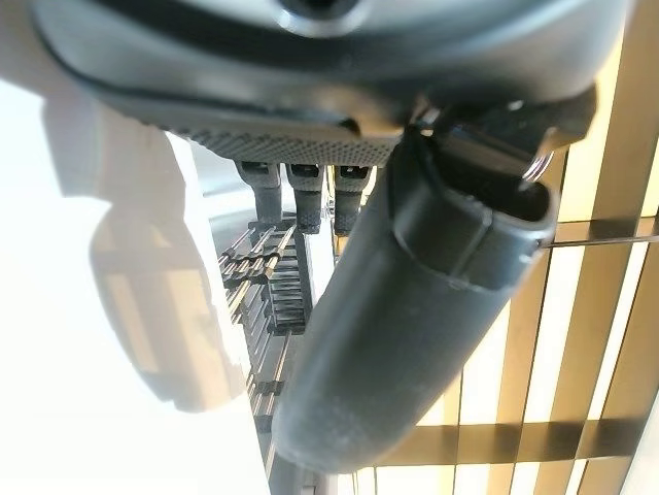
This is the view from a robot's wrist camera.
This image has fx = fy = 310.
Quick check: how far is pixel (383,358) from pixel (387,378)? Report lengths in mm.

It's about 6 millimeters.

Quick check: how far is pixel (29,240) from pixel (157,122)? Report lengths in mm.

It's about 34 millimeters.

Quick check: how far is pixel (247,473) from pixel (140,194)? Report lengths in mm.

It's about 138 millimeters.

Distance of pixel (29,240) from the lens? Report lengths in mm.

I'd estimate 60 millimeters.

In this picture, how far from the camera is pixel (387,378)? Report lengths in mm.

I'd estimate 65 millimeters.

